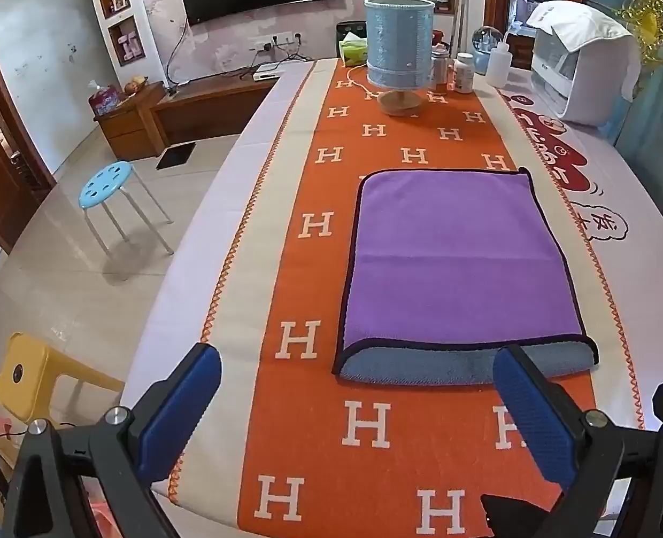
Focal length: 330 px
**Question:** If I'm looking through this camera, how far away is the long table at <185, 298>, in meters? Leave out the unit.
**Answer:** 0.407

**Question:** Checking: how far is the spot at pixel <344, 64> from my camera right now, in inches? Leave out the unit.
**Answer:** 34.2

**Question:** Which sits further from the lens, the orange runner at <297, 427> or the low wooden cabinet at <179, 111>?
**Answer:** low wooden cabinet

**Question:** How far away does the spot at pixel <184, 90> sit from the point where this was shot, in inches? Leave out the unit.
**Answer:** 79.9

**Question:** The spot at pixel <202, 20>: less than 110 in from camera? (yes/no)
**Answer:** Yes

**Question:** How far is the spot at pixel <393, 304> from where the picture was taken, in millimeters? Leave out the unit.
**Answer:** 363

